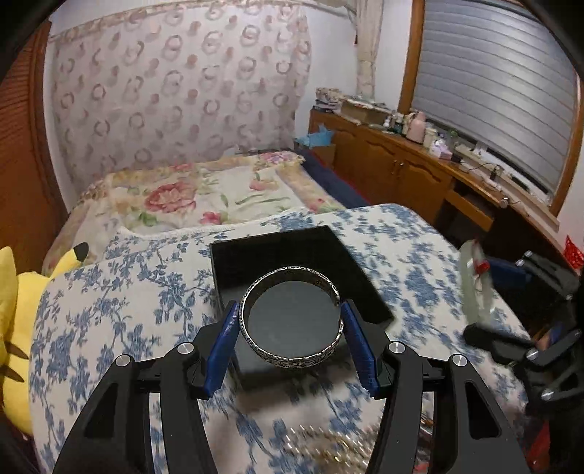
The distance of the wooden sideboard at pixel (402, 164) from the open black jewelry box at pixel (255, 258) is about fifty-five inches.
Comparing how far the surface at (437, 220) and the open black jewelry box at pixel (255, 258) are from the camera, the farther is the surface at (437, 220).
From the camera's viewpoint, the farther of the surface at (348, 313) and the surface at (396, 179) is the surface at (396, 179).
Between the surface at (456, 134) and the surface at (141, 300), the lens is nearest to the surface at (141, 300).
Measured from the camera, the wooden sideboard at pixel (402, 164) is fifty inches away.
